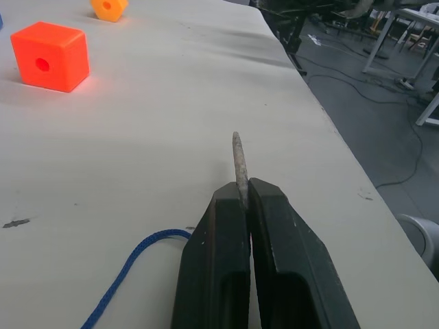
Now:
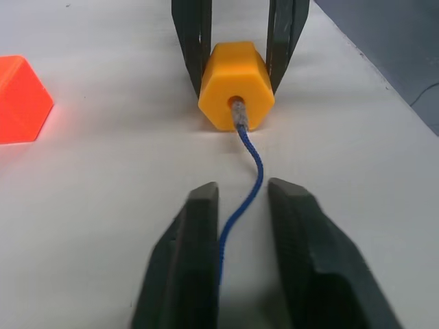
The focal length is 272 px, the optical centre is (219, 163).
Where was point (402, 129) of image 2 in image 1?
[338, 155]
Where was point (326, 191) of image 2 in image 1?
[279, 173]
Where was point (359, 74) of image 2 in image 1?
[318, 119]
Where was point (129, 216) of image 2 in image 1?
[136, 153]
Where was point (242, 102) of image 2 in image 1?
moved
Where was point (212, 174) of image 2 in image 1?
[203, 145]
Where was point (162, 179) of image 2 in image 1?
[165, 139]
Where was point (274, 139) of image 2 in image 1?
[250, 138]
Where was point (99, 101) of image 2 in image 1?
[124, 83]
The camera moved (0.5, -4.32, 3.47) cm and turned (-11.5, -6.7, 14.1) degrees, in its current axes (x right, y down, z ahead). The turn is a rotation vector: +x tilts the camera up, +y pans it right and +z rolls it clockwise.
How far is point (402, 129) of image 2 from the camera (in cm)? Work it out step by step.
Match in image 1: (338, 155)
Lens distortion: small
With the camera's turn undone = (338, 155) rotated by (11.5, 6.7, -14.1) degrees = (370, 61)
Disparity in y = 61 - 129 = -68 px
Pixels from centre = 61 - 163 = -102 px
Depth = (focal length × move down - pixels from centre × move ahead) / disparity = (272 × (-4.32) - (-102) × 3.47) / (-68) = (-1175.04 - (-353.94)) / (-68) = -821.1 / (-68) = 12.1 cm
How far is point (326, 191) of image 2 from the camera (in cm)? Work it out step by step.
Match in image 1: (279, 173)
Lens distortion: small
With the camera's turn undone = (279, 173) rotated by (11.5, 6.7, -14.1) degrees = (308, 98)
Disparity in y = 98 - 191 = -93 px
Pixels from centre = 98 - 163 = -65 px
Depth = (focal length × move down - pixels from centre × move ahead) / disparity = (272 × (-4.32) - (-65) × 3.47) / (-93) = (-1175.04 - (-225.55)) / (-93) = -949.49 / (-93) = 10.2 cm
